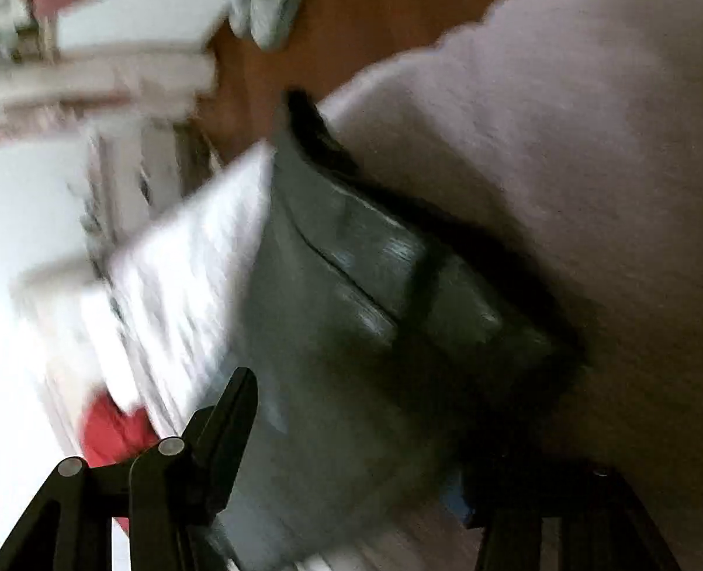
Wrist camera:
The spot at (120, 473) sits 3 in from the camera.
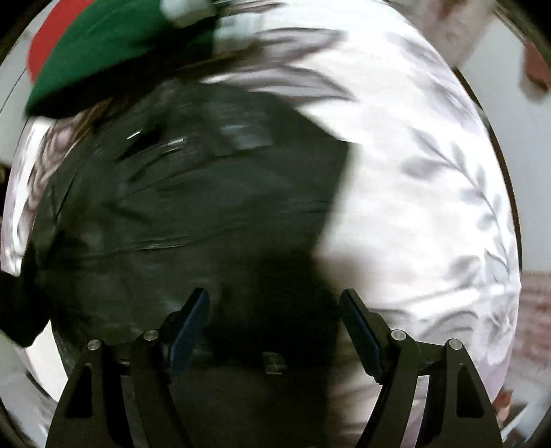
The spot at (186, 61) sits 10 in from the camera.
